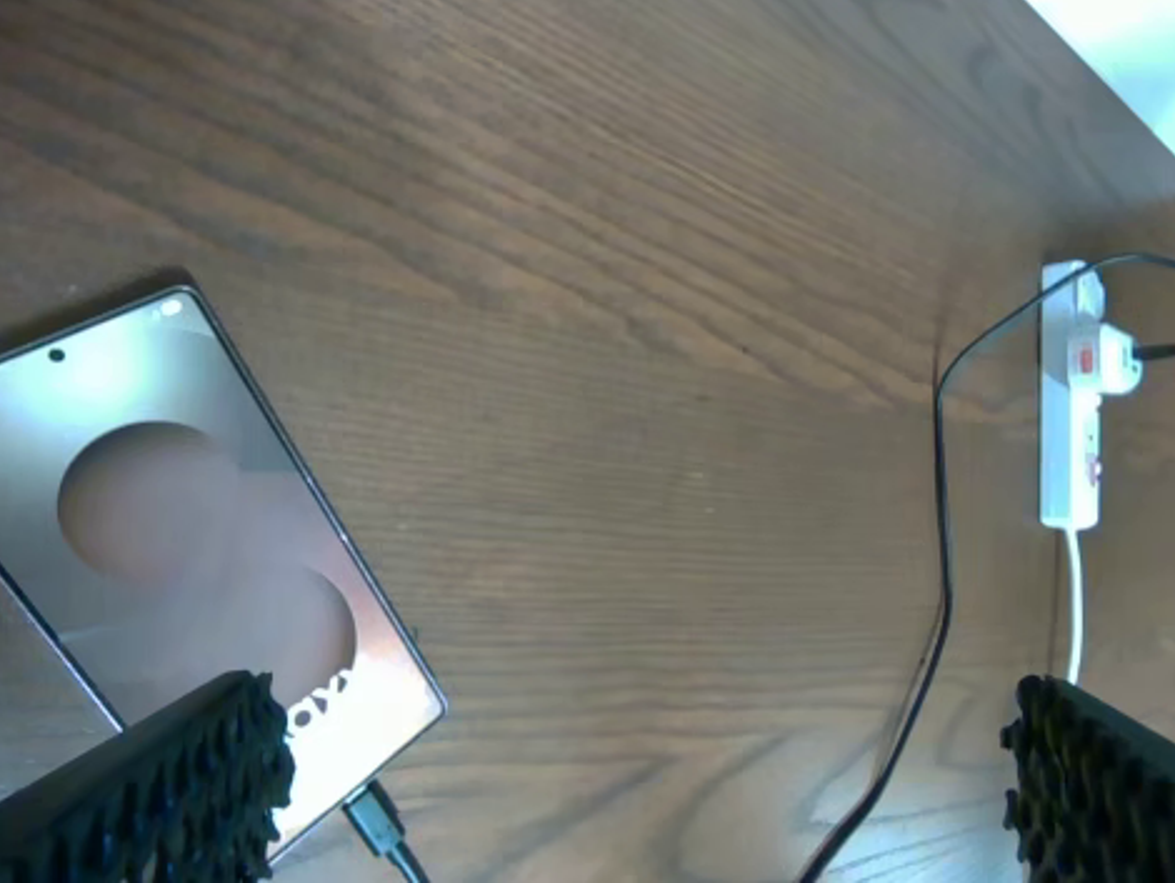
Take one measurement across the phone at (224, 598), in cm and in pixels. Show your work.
Physical span ~ 16.1 cm
Edge pixels: (29, 345), (365, 781)
Span in pixels = sqrt((365 - 29)**2 + (781 - 345)**2) = 550 px
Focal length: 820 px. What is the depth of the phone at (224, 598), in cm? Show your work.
Distance = focal length * physical span / span in pixels = 820 * 16.1 / 550 = 24.0 cm
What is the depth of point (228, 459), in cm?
23.9
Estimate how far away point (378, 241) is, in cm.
28.2
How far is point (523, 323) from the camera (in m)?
0.321
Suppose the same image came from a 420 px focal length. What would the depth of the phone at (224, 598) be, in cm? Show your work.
Distance = focal length * physical span / span in pixels = 420 * 16.1 / 550 = 12.3 cm
